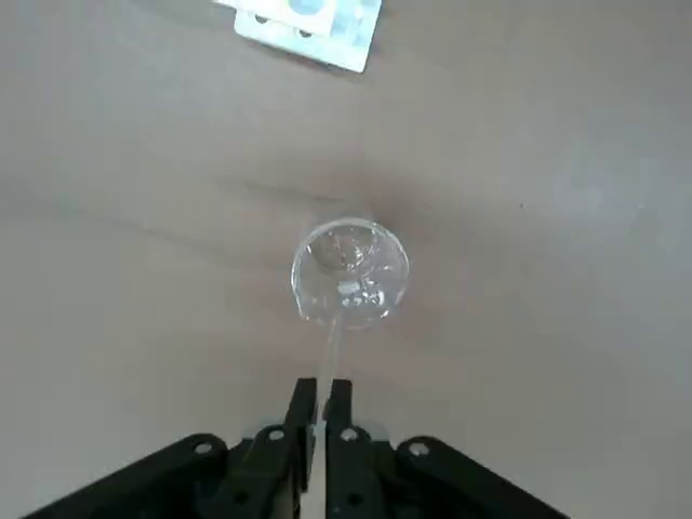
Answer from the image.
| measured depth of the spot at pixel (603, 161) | 372 millimeters |
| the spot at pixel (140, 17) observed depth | 307 millimeters |
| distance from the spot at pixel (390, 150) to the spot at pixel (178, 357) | 270 millimeters |
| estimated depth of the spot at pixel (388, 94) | 339 millimeters |
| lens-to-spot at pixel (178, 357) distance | 393 millimeters |
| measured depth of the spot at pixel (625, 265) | 405 millimeters |
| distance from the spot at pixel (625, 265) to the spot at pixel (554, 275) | 73 millimeters |
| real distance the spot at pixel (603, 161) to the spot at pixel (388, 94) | 204 millimeters |
